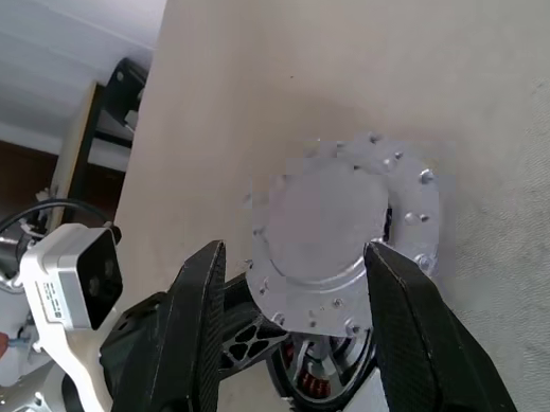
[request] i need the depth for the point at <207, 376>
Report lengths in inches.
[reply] 2.7in
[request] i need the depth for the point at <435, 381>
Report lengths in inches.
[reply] 2.6in
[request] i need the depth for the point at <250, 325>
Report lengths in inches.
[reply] 6.5in
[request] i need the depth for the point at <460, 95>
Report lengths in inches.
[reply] 6.7in
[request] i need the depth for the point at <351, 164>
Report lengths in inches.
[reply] 6.4in
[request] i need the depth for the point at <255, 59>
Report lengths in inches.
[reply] 12.9in
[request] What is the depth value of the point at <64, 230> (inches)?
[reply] 8.6in
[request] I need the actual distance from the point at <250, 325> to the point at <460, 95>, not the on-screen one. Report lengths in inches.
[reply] 4.8in
